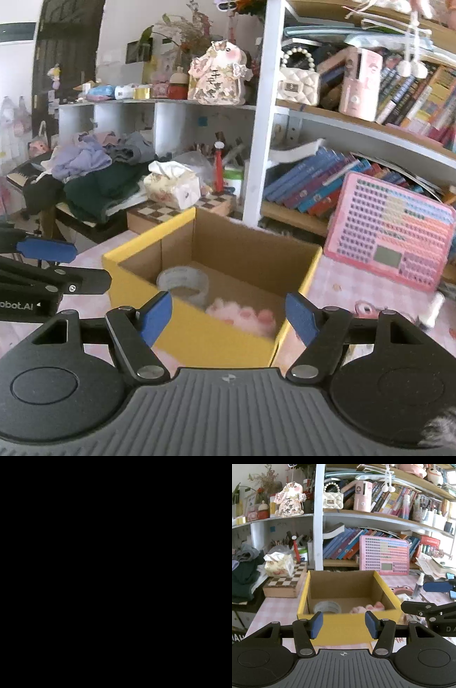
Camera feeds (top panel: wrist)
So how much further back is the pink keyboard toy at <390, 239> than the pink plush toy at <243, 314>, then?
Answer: Something like 8.3 inches.
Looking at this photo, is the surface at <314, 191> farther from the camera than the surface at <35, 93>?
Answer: no
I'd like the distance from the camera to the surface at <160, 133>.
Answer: Close to 34.1 inches.
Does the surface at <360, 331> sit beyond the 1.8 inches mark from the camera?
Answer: yes
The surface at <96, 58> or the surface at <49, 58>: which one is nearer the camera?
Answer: Looks like the surface at <96, 58>.
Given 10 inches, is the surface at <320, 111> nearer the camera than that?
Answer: no
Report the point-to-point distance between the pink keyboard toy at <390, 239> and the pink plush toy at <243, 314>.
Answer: roughly 16.9 inches
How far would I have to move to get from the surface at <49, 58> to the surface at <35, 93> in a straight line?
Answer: Roughly 15.3 inches in a straight line.
